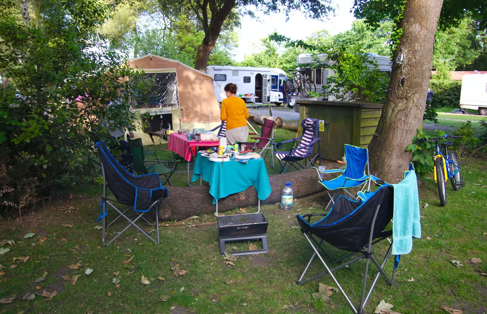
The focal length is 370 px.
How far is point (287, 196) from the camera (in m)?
4.64
